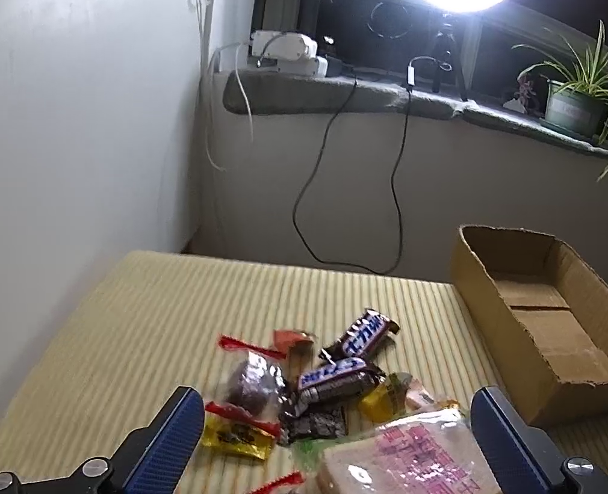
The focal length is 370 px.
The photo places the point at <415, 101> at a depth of 60.5 cm.
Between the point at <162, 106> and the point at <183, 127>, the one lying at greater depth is the point at <183, 127>.
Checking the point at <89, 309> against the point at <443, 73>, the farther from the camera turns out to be the point at <443, 73>.
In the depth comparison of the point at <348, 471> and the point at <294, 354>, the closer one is the point at <348, 471>.
